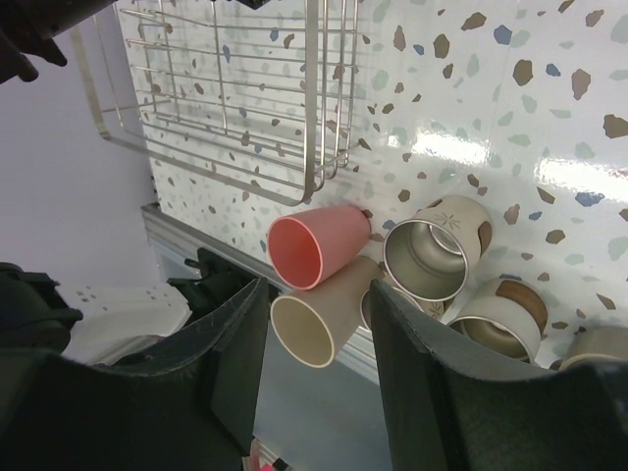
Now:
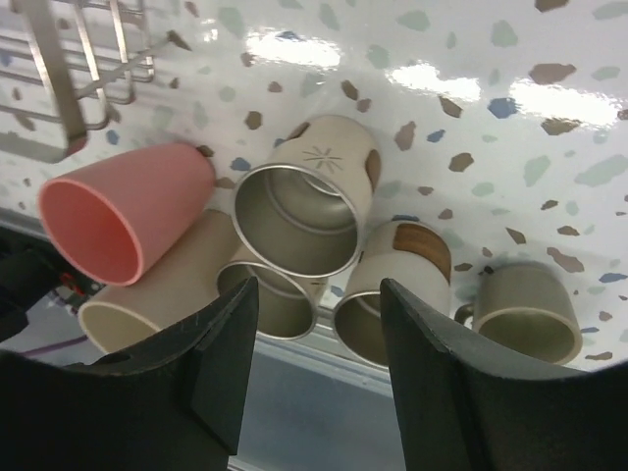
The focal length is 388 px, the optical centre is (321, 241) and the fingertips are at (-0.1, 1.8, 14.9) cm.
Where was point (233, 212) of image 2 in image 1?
[383, 249]
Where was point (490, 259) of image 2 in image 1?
[583, 320]
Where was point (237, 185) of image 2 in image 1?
[388, 234]
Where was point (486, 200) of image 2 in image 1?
[577, 268]
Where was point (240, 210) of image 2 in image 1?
[388, 249]
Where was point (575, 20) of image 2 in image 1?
out of view
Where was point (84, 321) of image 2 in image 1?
[273, 309]
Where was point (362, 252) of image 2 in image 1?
[473, 296]
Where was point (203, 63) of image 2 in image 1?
[377, 158]
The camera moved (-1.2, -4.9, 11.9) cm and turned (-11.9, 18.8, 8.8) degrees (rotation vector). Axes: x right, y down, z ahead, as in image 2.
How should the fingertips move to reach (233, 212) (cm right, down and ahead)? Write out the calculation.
Match in image 1: (383, 249)
Lens distortion: small
With the camera's turn undone = (383, 249) rotated by (11.9, -18.8, -8.8) degrees = (249, 167)
Disparity in y = 167 - 212 = -45 px
Pixels from centre = 167 - 241 = -74 px
Depth = (focal length * move down - pixels from centre * move ahead) / disparity = (388 * (-4.9) - (-74) * 11.9) / (-45) = (-1901.2 - (-880.6)) / (-45) = -1020.6 / (-45) = 22.7 cm
Right of the camera = (x - centre x) * depth / focal length = (233 - 321) * 22.7 / 388 = -5.1 cm
Down from the camera = (y - centre y) * depth / focal length = (212 - 241) * 22.7 / 388 = -1.7 cm
From the fingertips = (right, down, depth) - fingertips = (-5.1, -1.7, 22.7) - (-0.1, 1.8, 14.9) = (-5.0, -3.5, 7.8) cm
Between the fingers? no
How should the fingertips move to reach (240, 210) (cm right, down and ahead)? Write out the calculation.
Match in image 1: (388, 249)
Lens distortion: small
With the camera's turn undone = (388, 249) rotated by (11.9, -18.8, -8.8) degrees = (254, 167)
Disparity in y = 167 - 210 = -43 px
Pixels from centre = 167 - 241 = -74 px
Depth = (focal length * move down - pixels from centre * move ahead) / disparity = (388 * (-4.9) - (-74) * 11.9) / (-43) = (-1901.2 - (-880.6)) / (-43) = -1020.6 / (-43) = 23.7 cm
Right of the camera = (x - centre x) * depth / focal length = (240 - 321) * 23.7 / 388 = -4.9 cm
Down from the camera = (y - centre y) * depth / focal length = (210 - 241) * 23.7 / 388 = -1.9 cm
From the fingertips = (right, down, depth) - fingertips = (-4.9, -1.9, 23.7) - (-0.1, 1.8, 14.9) = (-4.8, -3.7, 8.8) cm
Between the fingers? no
